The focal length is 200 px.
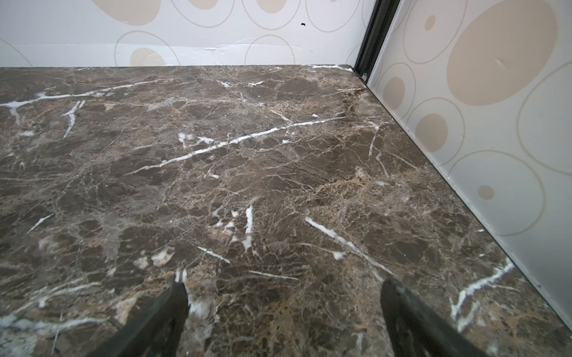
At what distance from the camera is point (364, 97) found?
0.334 metres

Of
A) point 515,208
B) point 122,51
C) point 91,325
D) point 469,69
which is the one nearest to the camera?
point 91,325

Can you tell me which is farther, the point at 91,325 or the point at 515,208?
the point at 515,208

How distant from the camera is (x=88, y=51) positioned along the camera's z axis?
1.091 feet

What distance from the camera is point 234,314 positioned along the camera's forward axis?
141mm

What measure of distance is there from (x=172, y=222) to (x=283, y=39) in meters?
0.365

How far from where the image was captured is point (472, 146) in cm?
26.9

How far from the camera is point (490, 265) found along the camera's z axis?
180 millimetres

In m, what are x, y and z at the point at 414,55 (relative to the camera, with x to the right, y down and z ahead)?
(0.217, -0.194, 0.338)

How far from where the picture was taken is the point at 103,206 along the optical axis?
179mm

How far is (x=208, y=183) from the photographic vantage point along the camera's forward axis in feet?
0.670

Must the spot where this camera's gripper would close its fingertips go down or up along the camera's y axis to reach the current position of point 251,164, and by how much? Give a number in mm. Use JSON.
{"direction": "up", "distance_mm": 64}

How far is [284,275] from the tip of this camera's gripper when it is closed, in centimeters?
6.9

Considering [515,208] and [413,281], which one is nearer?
[413,281]

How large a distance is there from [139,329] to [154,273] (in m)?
0.105

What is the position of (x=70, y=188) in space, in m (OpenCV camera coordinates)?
(-0.202, 0.010, 0.187)

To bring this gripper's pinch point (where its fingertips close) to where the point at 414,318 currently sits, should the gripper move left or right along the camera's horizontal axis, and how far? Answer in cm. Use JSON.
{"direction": "right", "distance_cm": 4.7}

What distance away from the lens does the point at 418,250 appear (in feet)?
0.598

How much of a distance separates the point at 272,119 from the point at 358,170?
13.1 cm

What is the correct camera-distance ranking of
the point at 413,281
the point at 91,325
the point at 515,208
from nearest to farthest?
1. the point at 91,325
2. the point at 413,281
3. the point at 515,208

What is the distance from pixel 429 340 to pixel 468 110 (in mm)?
315

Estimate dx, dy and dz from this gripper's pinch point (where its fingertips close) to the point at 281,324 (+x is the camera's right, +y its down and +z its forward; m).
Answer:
(-0.002, 0.047, 0.046)

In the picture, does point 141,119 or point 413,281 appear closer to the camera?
point 413,281

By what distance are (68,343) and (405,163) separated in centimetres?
33.0

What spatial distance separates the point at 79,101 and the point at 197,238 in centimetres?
26.0

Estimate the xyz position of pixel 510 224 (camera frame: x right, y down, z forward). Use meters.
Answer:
(0.270, 0.054, 0.239)

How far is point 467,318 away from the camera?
6.02 inches
